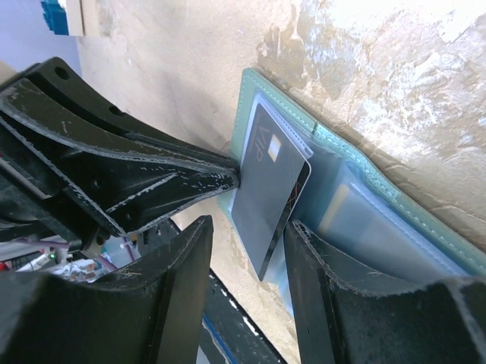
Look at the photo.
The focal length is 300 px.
[INFO] the dark grey card side-to-side offset: 13 millimeters to the right
[INFO] axial distance tip to the dark grey card: 20 millimeters
